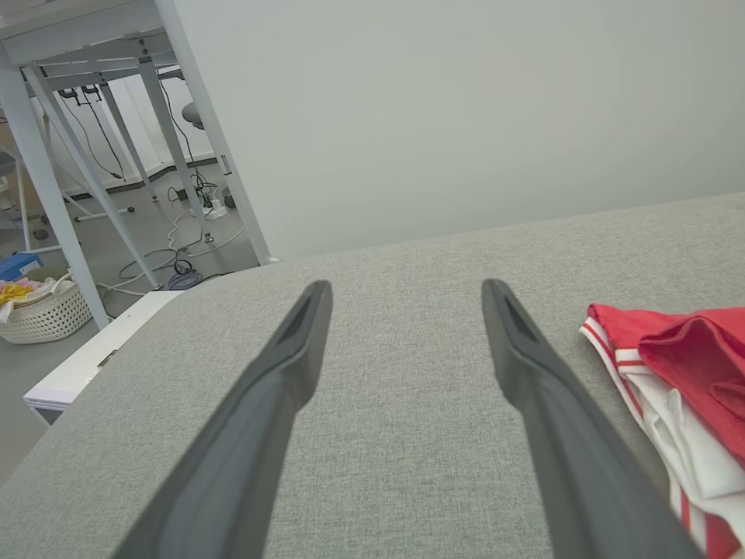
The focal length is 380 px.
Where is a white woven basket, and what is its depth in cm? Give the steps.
Position in the image: (44, 321)
Opposite edges: (32, 302), (54, 340)
Span in pixels = sqrt((54 - 32)**2 + (340 - 302)**2) = 44 px
Actual span ~ 13.3 cm
Depth = focal length * actual span / span in pixels = 380 * 13.3 / 44 = 114.9 cm
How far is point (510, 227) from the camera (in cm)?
44.5
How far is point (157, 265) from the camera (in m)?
1.49
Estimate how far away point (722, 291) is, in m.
0.28
